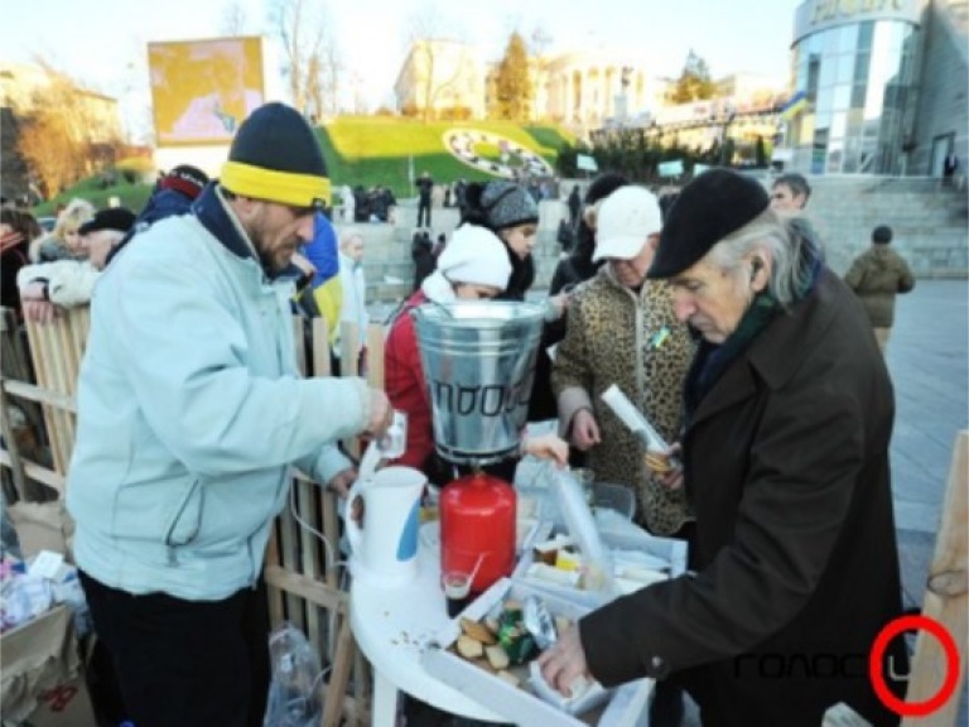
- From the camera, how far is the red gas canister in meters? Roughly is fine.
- It's 1.6 metres away.
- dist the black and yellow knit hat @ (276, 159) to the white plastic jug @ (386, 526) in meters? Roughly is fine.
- The distance is about 0.8 metres.
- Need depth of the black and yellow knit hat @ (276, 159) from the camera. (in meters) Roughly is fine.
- Its depth is about 1.6 metres.
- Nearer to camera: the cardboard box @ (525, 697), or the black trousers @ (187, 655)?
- That would be the cardboard box.
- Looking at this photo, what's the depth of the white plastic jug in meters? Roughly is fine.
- Roughly 1.7 metres.
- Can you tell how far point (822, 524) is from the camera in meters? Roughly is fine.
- Roughly 1.3 metres.
